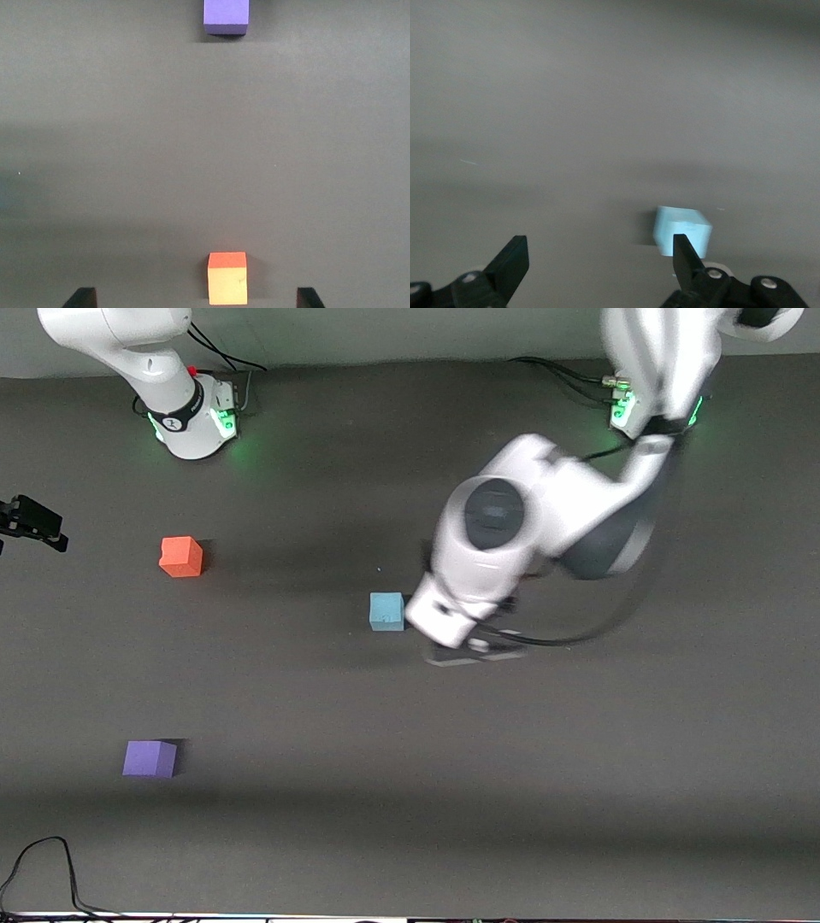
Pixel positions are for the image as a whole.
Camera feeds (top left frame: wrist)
1. How much is the width of the orange block at (228, 277)?
1. 0.061 metres 2. 0.088 metres
1
2. Length of the straight line joining the purple block at (226, 4) and the orange block at (228, 277)?
1. 0.392 metres 2. 0.612 metres
1
